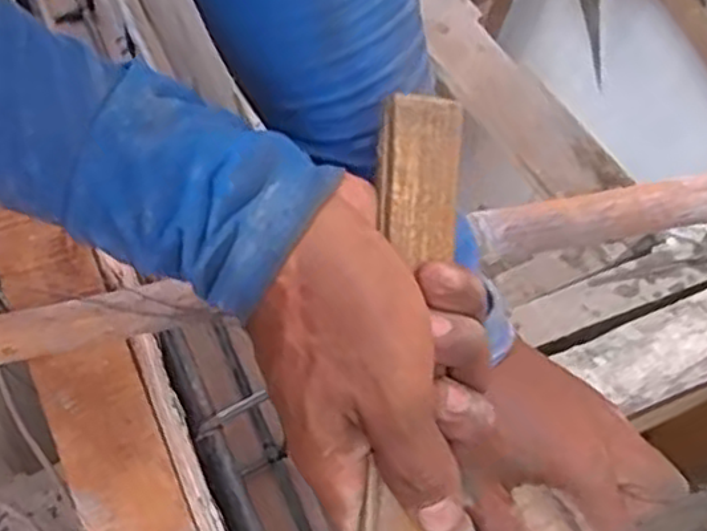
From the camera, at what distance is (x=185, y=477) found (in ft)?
1.33

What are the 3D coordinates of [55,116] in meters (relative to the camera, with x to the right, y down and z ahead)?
(-0.099, -0.049, 0.267)

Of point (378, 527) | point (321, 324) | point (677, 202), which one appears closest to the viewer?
point (321, 324)

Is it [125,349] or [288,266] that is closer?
[288,266]

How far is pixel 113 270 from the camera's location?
44.6 cm

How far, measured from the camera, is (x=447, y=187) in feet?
0.96

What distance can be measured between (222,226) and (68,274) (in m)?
0.22

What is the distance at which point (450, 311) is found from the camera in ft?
0.94

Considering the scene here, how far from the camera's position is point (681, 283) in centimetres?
111.0

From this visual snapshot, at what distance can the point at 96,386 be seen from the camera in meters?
0.41

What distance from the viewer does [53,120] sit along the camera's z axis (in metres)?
0.27

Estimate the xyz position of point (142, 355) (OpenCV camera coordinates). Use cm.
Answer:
(-11.6, 4.9, 43.1)

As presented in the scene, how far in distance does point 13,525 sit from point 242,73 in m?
0.75

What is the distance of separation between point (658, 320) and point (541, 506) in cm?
63.3

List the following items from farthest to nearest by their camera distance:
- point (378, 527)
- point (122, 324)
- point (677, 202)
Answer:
1. point (677, 202)
2. point (122, 324)
3. point (378, 527)

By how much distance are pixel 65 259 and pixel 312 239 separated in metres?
0.24

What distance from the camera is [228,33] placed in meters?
0.32

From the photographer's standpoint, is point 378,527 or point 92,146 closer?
point 92,146

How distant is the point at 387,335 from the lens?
25.3 cm

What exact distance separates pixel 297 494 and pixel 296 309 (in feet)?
1.44

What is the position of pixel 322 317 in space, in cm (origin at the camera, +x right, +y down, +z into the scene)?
(-1.0, 1.7, 25.5)

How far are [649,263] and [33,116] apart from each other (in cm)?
99.7

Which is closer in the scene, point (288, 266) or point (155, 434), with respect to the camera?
point (288, 266)
